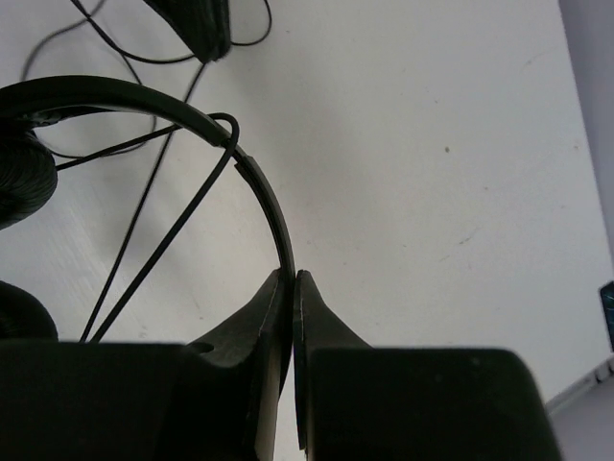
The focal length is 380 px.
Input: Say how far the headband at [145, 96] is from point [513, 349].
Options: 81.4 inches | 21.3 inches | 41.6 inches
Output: 21.3 inches
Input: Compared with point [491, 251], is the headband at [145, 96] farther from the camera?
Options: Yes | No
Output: No
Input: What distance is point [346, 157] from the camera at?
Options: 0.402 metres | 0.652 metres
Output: 0.402 metres
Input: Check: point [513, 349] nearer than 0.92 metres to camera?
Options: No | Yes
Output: Yes
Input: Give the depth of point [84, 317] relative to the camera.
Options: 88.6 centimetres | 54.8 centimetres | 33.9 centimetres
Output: 33.9 centimetres
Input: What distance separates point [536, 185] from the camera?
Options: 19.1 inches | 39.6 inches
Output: 19.1 inches
